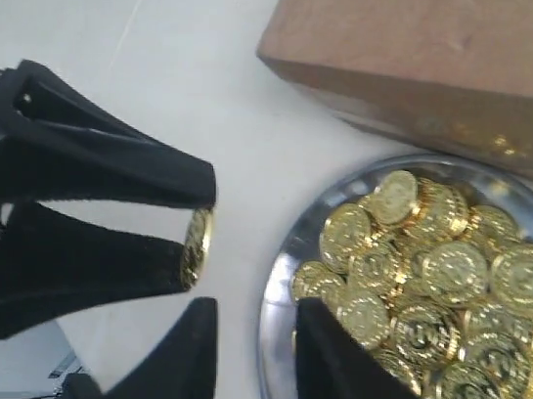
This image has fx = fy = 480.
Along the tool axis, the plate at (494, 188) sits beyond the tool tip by 0.143 metres.
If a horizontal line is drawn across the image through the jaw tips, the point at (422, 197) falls above it.
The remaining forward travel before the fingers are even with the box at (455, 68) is 0.089 metres.
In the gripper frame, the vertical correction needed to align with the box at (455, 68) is 0.054 metres up.
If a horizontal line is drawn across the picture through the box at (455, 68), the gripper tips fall below it.
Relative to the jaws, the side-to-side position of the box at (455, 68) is 0.078 metres right.
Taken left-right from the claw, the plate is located 0.130 metres right.
